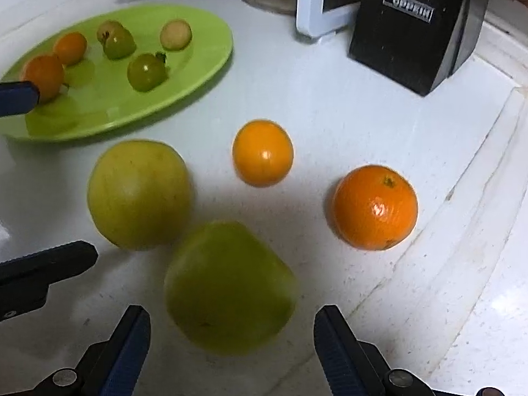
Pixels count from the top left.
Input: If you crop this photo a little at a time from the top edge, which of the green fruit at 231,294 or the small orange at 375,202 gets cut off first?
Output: the small orange
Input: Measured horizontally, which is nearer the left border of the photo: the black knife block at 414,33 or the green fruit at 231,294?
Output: the green fruit
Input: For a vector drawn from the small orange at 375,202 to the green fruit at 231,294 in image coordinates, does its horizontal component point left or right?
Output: left
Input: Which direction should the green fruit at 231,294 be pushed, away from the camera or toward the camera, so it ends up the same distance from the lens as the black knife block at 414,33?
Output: away from the camera
